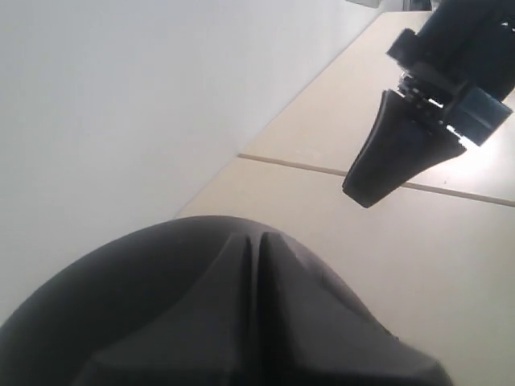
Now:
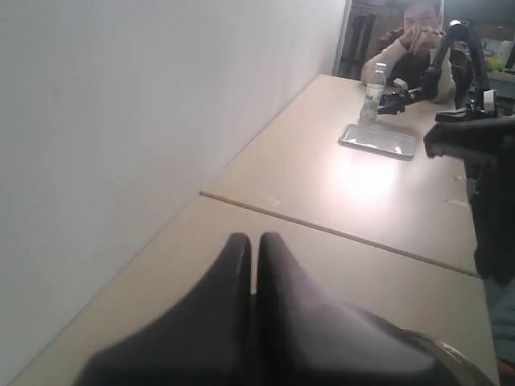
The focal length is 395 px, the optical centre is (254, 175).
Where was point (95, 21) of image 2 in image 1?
out of view
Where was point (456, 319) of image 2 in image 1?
out of view
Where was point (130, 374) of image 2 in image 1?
on the gripper
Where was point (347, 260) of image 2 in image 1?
[397, 210]
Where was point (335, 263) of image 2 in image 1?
[381, 214]
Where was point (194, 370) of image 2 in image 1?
on the gripper
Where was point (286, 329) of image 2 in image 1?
on the gripper
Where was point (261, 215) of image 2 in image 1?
[300, 172]
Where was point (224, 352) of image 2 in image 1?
on the gripper
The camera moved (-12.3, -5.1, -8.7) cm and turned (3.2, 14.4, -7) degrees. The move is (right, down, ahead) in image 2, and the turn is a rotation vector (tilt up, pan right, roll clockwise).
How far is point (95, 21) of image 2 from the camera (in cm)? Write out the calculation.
Match in image 1: out of view, so can't triangulate
Estimated depth ~ 46.5 cm
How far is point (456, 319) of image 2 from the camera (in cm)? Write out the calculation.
Match in image 1: out of view, so can't triangulate
Estimated depth ~ 64.9 cm
